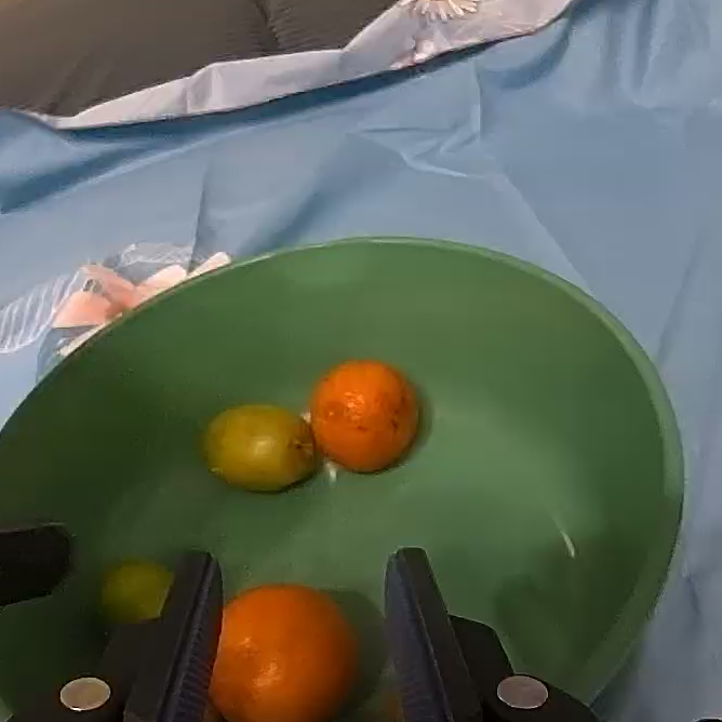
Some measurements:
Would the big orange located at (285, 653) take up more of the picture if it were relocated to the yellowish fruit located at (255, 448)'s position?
no
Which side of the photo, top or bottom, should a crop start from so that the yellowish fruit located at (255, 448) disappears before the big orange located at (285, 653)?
top
